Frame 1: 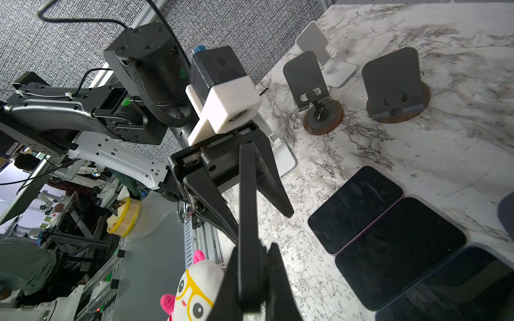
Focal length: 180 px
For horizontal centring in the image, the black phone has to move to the left.
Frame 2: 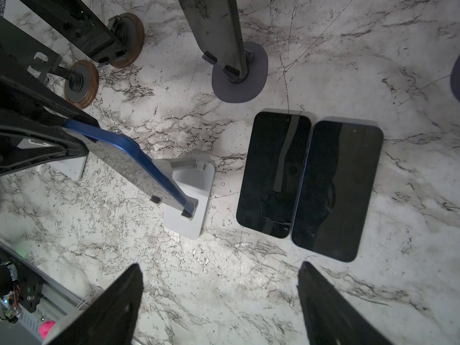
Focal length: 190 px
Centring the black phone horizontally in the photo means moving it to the left.
